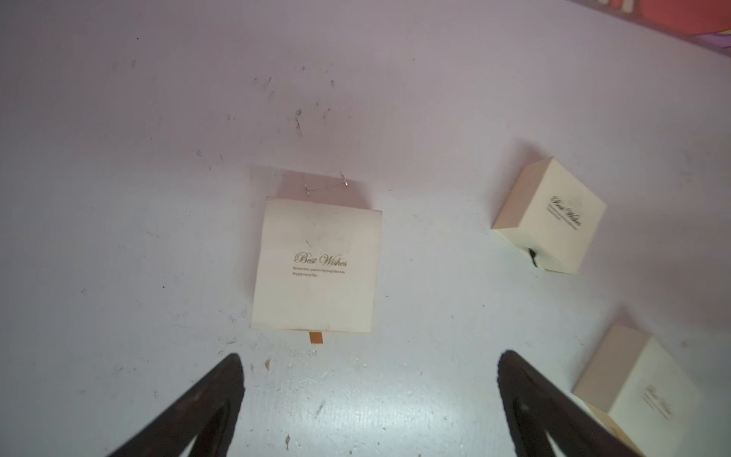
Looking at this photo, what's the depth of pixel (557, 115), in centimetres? 30.0
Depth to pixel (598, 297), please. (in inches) 11.5
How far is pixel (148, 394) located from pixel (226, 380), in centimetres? 18.0
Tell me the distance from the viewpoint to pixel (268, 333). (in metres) 0.219
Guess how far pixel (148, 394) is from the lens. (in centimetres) 19.8
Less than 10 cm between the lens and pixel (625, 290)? no
